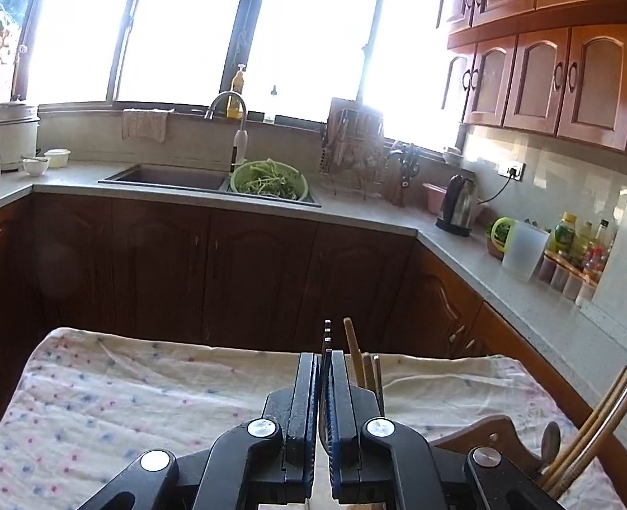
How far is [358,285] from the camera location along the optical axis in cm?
124.7

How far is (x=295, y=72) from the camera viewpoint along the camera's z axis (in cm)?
161.3

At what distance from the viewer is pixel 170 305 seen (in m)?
1.175

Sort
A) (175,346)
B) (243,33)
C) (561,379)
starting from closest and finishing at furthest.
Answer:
(175,346) → (561,379) → (243,33)

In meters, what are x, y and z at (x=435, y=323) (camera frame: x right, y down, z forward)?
(0.373, 0.206, 0.998)

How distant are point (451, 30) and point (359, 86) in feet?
1.914

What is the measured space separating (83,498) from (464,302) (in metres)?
0.921

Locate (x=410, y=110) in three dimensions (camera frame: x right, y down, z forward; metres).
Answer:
(0.538, -0.814, 1.760)

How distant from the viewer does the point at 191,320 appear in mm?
1210

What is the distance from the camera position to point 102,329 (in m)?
1.165

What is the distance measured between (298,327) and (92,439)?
3.367ft

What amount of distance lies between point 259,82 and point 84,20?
3.785 feet

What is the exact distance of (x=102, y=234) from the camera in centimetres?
104.1

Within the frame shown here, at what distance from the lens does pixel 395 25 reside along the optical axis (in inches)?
62.38

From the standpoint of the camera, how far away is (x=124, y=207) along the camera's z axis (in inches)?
40.34

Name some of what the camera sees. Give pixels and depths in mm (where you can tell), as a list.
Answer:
- spoon (551,438)
- green colander (268,181): 1326 mm
- kettle (460,203): 1248 mm
- sink (166,178)
- thin metal chopstick (327,335)
- grey counter (362,220): 1163 mm

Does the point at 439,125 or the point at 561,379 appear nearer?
the point at 561,379

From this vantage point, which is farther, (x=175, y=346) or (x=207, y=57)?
(x=207, y=57)
